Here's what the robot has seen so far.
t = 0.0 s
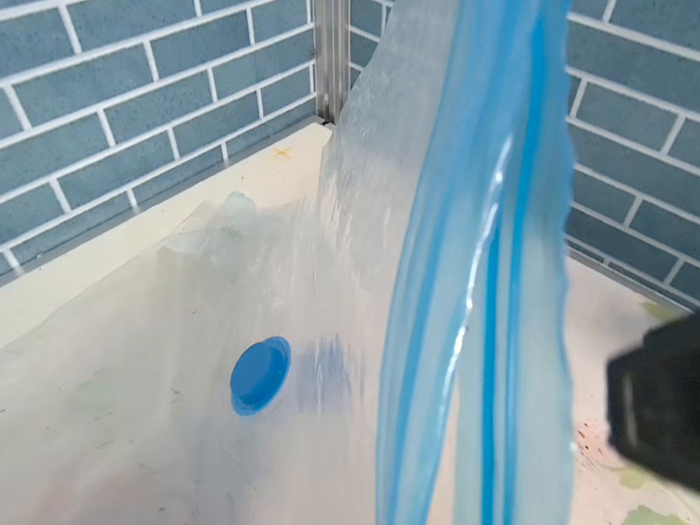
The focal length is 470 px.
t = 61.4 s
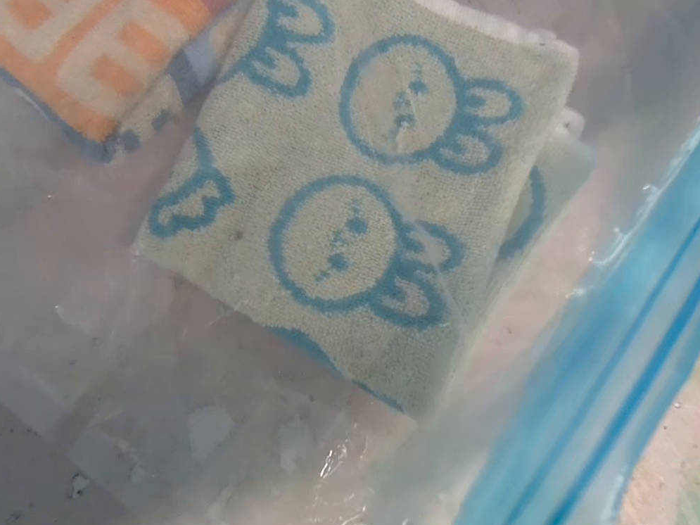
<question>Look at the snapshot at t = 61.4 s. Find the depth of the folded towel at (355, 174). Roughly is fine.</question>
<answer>186mm</answer>
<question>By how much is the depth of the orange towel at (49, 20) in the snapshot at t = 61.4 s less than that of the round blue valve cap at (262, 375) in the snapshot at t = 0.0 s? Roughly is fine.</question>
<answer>185mm</answer>
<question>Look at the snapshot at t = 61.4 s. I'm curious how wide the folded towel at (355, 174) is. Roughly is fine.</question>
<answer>138mm</answer>
